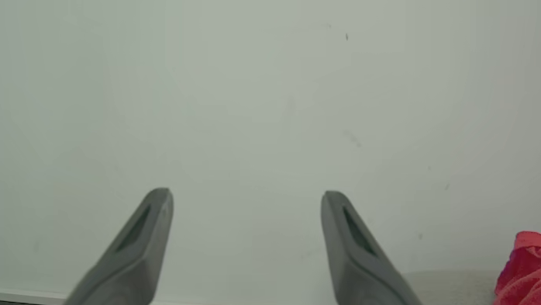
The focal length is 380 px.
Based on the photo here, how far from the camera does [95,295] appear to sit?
0.071 m

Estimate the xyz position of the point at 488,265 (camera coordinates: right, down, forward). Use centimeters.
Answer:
(39.5, 20.6, 68.9)

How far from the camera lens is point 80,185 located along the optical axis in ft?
2.334

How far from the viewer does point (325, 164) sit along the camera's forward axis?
2.168 ft

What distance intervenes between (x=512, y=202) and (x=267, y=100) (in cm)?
45.1

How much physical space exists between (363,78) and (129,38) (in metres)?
0.386

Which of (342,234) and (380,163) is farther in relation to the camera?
(380,163)

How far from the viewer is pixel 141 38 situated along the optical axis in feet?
2.049

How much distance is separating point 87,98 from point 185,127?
18.1 cm

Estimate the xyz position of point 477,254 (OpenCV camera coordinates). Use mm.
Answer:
(373, 183, 686)

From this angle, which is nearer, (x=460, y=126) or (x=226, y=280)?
(x=460, y=126)

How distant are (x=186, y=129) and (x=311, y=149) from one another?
0.220 m

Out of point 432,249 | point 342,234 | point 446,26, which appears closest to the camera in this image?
point 342,234

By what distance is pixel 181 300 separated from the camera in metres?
0.772

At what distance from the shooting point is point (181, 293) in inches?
30.21

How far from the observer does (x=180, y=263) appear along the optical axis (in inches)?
29.28

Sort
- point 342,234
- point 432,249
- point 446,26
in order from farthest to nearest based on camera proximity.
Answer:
point 432,249
point 446,26
point 342,234

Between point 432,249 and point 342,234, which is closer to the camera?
point 342,234

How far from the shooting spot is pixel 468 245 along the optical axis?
2.237ft

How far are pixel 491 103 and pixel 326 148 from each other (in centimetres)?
26.2

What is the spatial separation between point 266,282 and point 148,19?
1.722 ft

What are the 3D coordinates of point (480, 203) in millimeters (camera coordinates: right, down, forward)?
(357, 88, 657)

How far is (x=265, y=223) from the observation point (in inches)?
27.69
